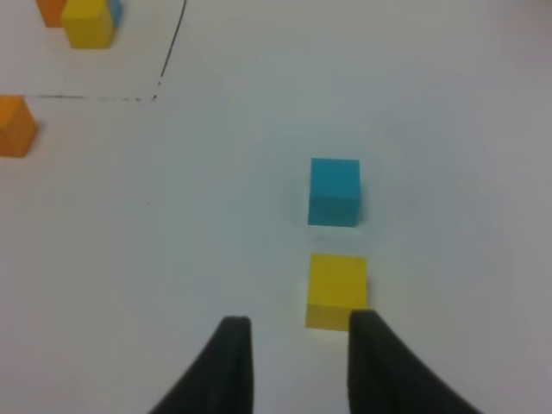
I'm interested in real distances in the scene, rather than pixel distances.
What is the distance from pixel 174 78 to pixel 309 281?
0.29 metres

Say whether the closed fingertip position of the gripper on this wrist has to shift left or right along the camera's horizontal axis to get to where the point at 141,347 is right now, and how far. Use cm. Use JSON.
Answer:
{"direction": "left", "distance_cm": 9.4}

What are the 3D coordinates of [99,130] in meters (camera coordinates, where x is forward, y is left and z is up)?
(0.492, 0.166, 0.072)

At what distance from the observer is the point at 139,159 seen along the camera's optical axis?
46.9 cm

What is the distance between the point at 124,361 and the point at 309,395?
0.406 feet

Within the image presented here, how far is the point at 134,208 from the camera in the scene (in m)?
0.43

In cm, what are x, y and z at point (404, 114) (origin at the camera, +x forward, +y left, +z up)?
(50.7, -12.2, 9.0)

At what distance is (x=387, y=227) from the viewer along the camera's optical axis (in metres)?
0.42

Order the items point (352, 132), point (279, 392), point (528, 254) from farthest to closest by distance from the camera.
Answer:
point (352, 132) → point (528, 254) → point (279, 392)

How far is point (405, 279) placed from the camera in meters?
0.39

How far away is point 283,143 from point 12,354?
0.893 feet

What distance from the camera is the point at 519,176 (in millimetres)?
456

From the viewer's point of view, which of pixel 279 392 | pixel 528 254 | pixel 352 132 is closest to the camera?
pixel 279 392

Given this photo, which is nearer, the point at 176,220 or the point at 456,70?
the point at 176,220

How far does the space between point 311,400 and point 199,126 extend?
27.3 cm

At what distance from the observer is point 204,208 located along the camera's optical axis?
434mm

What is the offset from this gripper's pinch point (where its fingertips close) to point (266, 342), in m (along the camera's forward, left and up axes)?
(0.240, 0.010, -0.063)

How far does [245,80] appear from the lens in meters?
0.54

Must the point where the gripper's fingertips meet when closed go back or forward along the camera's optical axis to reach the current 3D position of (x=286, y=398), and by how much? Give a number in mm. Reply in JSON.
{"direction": "forward", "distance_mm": 217}

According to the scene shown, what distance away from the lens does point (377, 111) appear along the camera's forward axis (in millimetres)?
509

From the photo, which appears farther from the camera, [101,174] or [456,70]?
[456,70]

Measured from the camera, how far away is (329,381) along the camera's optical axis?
34.3 centimetres

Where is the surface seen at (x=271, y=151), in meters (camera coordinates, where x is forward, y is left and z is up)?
(0.476, 0.006, 0.051)

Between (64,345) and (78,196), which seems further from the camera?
(78,196)

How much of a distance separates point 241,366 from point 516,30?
612mm

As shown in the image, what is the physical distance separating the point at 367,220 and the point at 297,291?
0.290 feet

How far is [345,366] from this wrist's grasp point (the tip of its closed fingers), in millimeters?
246
